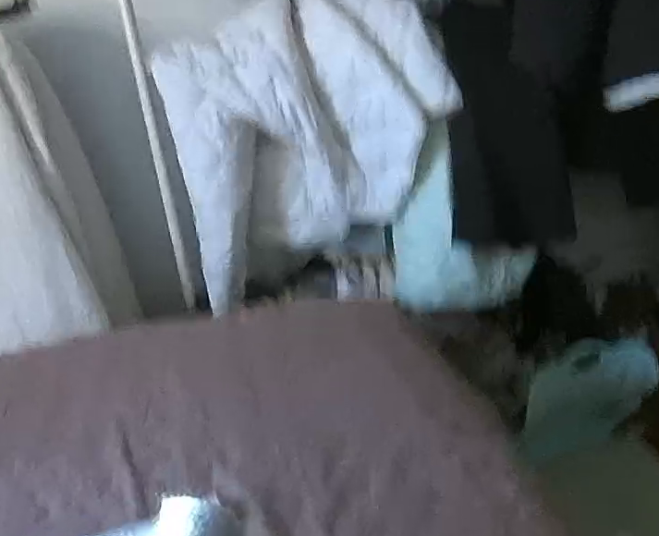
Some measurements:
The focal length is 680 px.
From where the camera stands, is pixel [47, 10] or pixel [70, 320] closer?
pixel [70, 320]
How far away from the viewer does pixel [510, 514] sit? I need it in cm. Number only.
52.0
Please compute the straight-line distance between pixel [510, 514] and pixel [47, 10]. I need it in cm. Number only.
128.2
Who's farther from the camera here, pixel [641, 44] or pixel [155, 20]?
pixel [155, 20]
